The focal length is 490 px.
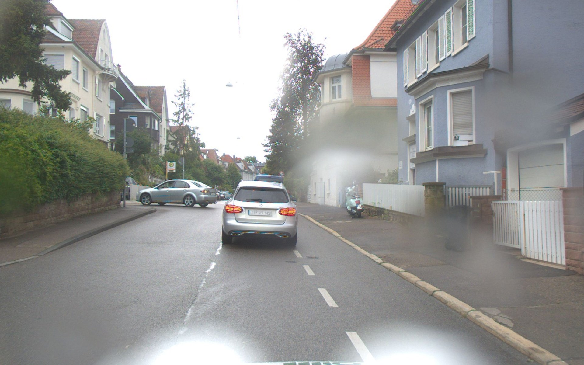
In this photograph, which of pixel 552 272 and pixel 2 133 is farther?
pixel 2 133

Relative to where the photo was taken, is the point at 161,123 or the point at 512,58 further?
the point at 161,123

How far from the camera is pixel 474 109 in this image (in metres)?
14.9

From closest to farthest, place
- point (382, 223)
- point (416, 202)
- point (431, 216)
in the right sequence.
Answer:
point (431, 216), point (416, 202), point (382, 223)

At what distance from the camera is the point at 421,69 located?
19919 millimetres

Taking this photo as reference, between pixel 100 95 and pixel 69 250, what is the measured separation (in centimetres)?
3753

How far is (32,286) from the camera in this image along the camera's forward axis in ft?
22.7

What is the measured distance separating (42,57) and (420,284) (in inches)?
656

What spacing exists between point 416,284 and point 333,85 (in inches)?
1030

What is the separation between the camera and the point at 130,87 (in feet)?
216

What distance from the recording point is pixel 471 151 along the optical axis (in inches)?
578

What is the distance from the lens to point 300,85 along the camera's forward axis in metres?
41.1

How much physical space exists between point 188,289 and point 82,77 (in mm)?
36790

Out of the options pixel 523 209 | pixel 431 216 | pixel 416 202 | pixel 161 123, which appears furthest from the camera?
pixel 161 123

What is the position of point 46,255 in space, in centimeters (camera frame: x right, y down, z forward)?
(-488, 140, 959)

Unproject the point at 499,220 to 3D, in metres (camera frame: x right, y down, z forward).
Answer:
(4.25, 0.82, 10.28)

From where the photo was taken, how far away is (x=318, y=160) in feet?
112

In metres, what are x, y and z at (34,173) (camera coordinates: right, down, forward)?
(-6.19, -0.14, 11.61)

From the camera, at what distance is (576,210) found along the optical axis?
7594mm

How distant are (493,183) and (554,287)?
789cm

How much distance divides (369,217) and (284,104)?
23.0 m

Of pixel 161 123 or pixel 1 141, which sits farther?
pixel 161 123

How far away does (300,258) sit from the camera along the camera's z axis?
990cm
